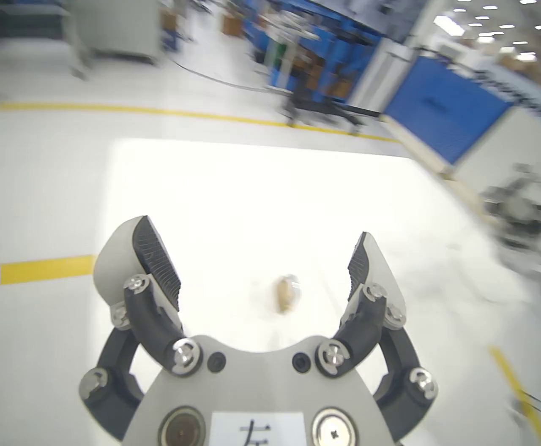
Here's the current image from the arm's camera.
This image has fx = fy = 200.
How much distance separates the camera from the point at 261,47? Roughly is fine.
3.2 meters

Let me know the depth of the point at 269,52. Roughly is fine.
3.2 meters

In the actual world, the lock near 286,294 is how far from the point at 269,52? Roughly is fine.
4.1 meters

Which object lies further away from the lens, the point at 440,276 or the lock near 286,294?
The point at 440,276

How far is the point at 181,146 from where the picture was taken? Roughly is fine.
0.4 meters

